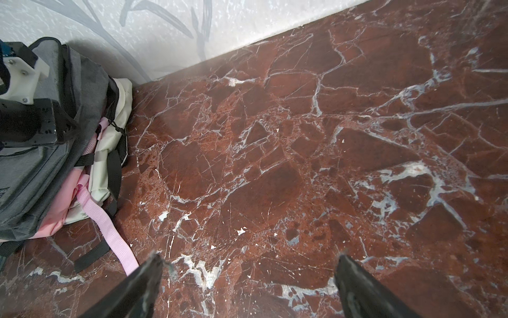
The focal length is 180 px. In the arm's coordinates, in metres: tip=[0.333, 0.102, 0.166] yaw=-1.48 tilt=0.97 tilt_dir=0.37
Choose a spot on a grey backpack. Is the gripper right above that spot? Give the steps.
Grey backpack: pixel (55, 165)
Going straight down, the gripper lands at: (295, 258)
Offset right in the image ~ -0.416 m
Offset up in the image ~ 0.140 m
Image right, in the arm's axes = (cos(yaw), sin(yaw)) = (cos(-1.48), sin(-1.48)) = (0.091, -0.996)
Image up, in the arm's axes = (-sin(yaw), cos(yaw)) = (0.996, 0.091)
Move = offset right * image right + offset up * image up = -0.416 * (0.091, -0.996) + 0.140 * (0.996, 0.091) = (0.102, 0.427) m
New position = tip + move = (0.333, 0.102) + (0.102, 0.427) = (0.435, 0.529) m
Length of the move = sqrt(0.102**2 + 0.427**2) = 0.439 m
Lined up (within 0.02 m)? 0.439 >= 0.02, so no
